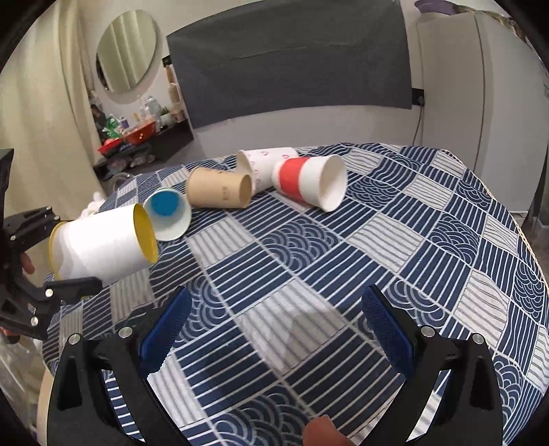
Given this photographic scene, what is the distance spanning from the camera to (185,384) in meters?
0.136

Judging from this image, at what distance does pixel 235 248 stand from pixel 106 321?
8.20 inches

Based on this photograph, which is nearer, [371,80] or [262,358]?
[262,358]

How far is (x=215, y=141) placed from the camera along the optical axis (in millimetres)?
1070

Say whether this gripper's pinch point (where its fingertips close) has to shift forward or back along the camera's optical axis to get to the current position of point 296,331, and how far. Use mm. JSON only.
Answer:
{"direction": "forward", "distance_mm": 37}

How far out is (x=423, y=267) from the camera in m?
0.181

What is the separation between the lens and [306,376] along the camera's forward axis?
0.134 metres

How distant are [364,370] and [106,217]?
236 millimetres

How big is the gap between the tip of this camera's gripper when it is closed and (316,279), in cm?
8.6

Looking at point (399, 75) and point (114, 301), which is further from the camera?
point (399, 75)

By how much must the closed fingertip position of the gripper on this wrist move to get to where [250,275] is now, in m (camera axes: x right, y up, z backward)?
(-0.026, -0.014, -0.093)

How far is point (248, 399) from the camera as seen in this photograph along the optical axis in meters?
0.125

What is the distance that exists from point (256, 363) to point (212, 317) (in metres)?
0.065

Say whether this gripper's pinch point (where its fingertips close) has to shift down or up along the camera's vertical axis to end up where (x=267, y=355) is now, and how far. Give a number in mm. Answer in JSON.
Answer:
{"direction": "down", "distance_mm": 70}

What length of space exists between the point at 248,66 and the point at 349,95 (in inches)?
19.12

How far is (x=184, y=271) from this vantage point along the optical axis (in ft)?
0.789

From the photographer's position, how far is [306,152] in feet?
1.434

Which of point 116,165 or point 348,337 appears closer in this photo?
point 348,337

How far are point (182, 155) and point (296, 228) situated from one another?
1154 millimetres

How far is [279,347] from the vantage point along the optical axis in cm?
15.7

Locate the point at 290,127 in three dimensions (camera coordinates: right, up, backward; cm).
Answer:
(8.5, 49.3, -94.7)

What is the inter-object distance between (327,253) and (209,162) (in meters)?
0.402

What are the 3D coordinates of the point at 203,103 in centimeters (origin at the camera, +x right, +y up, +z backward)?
(-36.9, 65.5, -92.8)

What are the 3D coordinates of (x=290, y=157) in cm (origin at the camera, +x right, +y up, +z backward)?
(2.8, 11.3, -32.4)

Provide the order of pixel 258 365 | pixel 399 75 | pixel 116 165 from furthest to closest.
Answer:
pixel 116 165 → pixel 399 75 → pixel 258 365

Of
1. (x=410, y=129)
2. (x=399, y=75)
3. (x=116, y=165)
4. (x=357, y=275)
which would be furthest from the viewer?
(x=116, y=165)

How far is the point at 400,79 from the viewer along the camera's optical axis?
661mm
